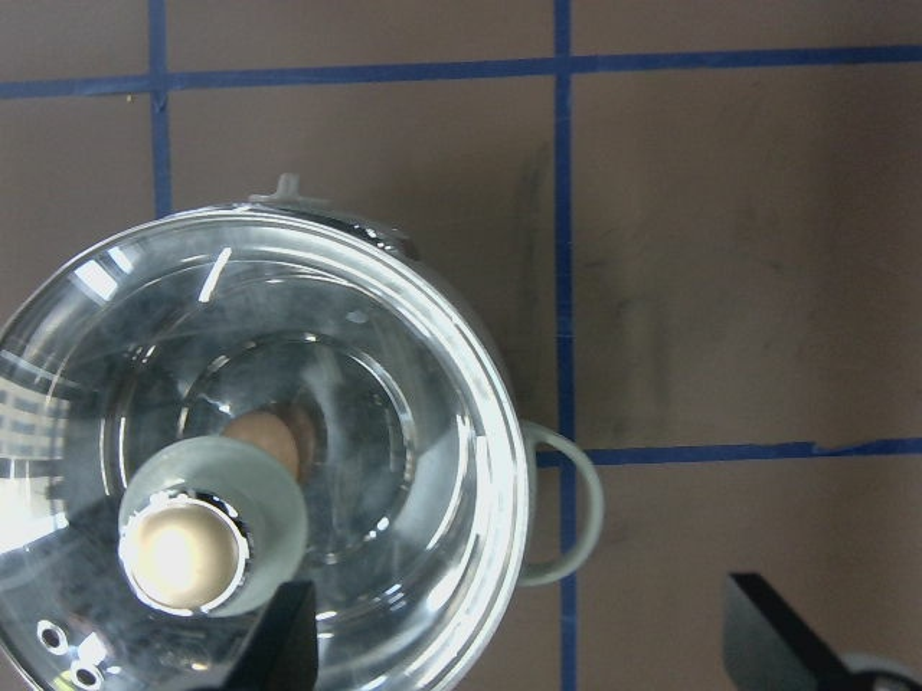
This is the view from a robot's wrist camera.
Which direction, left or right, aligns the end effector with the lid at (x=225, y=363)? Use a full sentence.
To reach the lid at (x=225, y=363), the hand has to go left.

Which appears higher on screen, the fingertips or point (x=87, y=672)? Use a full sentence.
In the photo, the fingertips appear higher than point (x=87, y=672).

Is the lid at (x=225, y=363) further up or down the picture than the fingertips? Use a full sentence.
The lid at (x=225, y=363) is further up in the picture.

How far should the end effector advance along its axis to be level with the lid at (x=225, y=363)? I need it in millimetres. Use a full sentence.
Measured along the approach axis, the fingertips are short of the lid at (x=225, y=363) by 165 mm.

